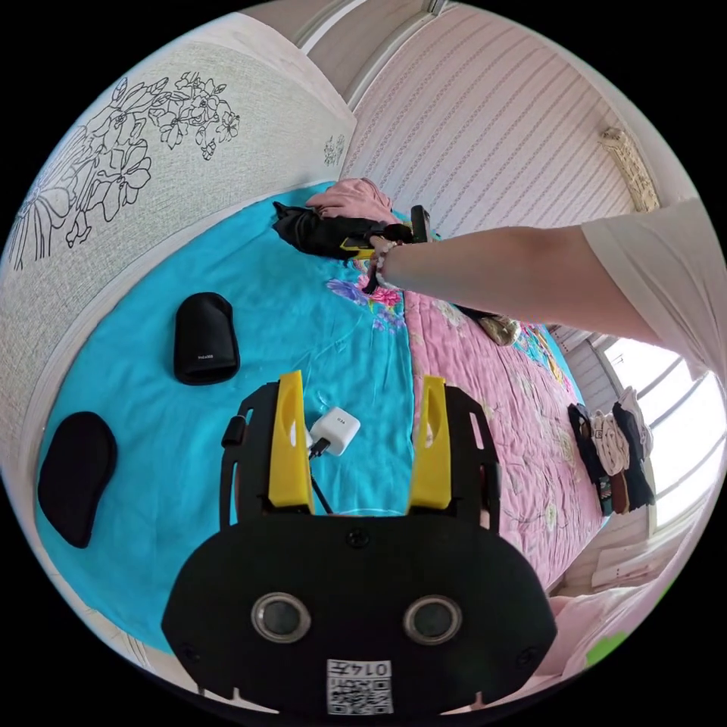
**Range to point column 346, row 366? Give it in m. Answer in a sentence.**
The depth of point column 346, row 366 is 0.347m.

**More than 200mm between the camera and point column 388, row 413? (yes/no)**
Yes.

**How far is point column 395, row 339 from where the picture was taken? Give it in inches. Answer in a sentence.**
The distance from the camera to point column 395, row 339 is 17.8in.

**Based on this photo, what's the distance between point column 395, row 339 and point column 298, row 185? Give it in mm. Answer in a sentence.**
The vector from point column 395, row 339 to point column 298, row 185 has a length of 789mm.

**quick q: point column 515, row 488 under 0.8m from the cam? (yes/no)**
Yes.

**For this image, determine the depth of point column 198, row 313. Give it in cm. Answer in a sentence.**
The range from the camera to point column 198, row 313 is 24.3cm.

